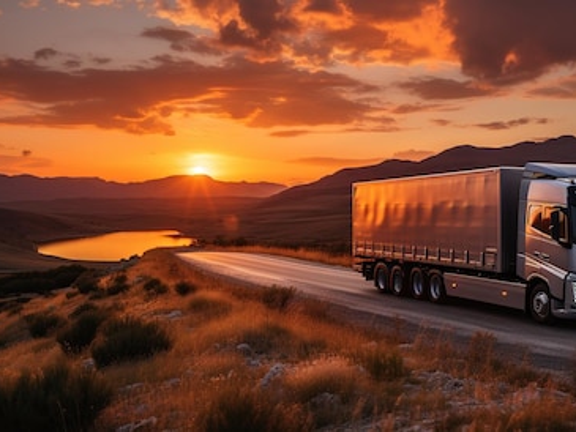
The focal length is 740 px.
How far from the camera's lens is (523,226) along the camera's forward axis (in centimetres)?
1736

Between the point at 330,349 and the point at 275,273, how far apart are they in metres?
23.8

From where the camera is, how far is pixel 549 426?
6539mm

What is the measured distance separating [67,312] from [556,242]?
20917 mm

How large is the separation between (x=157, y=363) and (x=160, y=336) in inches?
69.5

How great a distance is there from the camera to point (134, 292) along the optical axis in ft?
97.6

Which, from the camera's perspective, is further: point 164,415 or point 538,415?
point 164,415

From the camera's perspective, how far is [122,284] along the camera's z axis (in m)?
34.9

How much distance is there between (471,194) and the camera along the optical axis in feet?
63.7

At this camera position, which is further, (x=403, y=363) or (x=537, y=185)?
(x=537, y=185)

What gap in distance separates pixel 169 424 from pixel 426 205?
14894mm

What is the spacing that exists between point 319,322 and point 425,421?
28.1 feet

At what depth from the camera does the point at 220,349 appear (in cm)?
1272

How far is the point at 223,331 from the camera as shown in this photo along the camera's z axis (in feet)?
45.9

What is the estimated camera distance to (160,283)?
2961 centimetres

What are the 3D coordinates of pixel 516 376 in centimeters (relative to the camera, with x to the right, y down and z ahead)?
(309, 217, 971)

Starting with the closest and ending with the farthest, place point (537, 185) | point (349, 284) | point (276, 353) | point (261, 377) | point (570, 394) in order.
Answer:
1. point (570, 394)
2. point (261, 377)
3. point (276, 353)
4. point (537, 185)
5. point (349, 284)

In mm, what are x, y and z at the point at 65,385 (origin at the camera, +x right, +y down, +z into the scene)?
(-2558, 1963, 8800)

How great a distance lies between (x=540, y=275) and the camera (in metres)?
16.4

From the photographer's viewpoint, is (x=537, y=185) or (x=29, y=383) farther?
(x=537, y=185)

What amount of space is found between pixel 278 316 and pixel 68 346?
15.1ft

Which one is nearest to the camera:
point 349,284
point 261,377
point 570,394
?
point 570,394

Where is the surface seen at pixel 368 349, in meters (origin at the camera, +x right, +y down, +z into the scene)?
(1.15, 1.90, 10.44)
